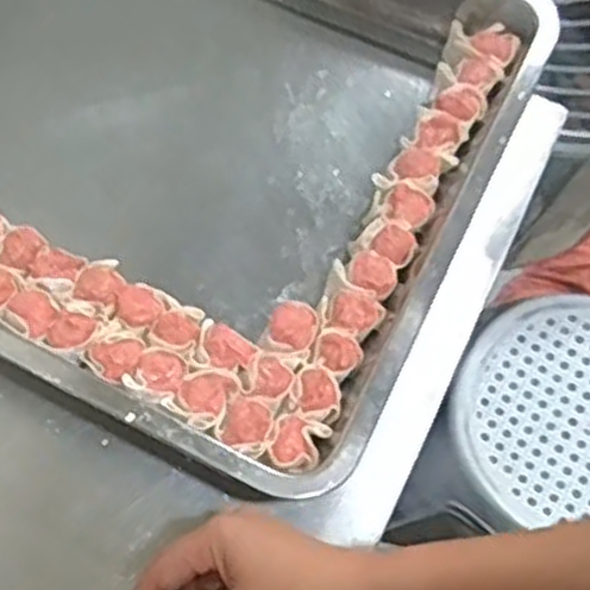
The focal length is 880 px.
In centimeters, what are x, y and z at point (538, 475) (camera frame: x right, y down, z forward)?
(23.1, 17.8, 90.0)

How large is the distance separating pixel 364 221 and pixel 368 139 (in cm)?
6.6

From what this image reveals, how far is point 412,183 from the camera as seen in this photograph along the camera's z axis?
581mm

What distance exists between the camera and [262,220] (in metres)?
0.596

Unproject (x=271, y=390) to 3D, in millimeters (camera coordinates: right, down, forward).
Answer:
(-14, 55, 499)

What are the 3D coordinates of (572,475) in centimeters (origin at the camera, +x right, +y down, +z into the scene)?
(26.4, 17.8, 90.6)

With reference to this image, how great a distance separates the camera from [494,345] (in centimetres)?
95.2

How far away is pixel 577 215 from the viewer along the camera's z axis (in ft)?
3.477

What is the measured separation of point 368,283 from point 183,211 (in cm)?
13.8

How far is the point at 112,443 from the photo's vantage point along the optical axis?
1.675 feet

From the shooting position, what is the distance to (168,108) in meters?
0.630

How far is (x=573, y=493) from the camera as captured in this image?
897 millimetres

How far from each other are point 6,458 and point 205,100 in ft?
0.950

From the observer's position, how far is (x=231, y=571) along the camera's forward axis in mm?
422

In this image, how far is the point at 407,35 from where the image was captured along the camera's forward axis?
668 mm

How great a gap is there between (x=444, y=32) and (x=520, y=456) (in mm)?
436

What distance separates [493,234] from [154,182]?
22.6cm
